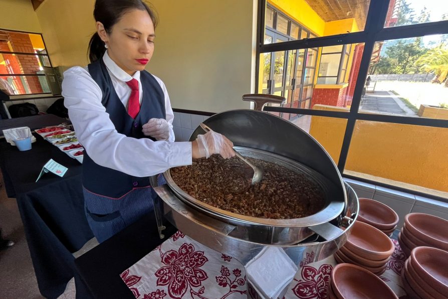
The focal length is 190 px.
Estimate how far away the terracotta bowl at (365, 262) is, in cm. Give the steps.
Endpoints: (334, 256), (386, 266)
True size: about 16.7 cm
Size in the image = sqrt((386 - 334)^2 + (266 - 256)^2) = 53 px
Depth = focal length * true size / size in the image = 190 * 16.7 / 53 = 59.9 cm
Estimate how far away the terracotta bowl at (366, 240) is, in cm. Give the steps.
Endpoints: (349, 233), (392, 253)
True size: about 16.2 cm
Size in the image = sqrt((392 - 349)^2 + (253 - 233)^2) = 47 px
Depth = focal length * true size / size in the image = 190 * 16.2 / 47 = 65.5 cm
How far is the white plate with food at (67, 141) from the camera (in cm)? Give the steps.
Endpoints: (53, 144), (77, 139)
True size: about 25.8 cm
Size in the image = sqrt((77 - 53)^2 + (144 - 139)^2) = 25 px
Depth = focal length * true size / size in the image = 190 * 25.8 / 25 = 196.1 cm
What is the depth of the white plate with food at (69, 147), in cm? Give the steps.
Endpoints: (59, 148), (81, 145)
True size: about 21.5 cm
Size in the image = sqrt((81 - 59)^2 + (148 - 145)^2) = 22 px
Depth = focal length * true size / size in the image = 190 * 21.5 / 22 = 185.7 cm
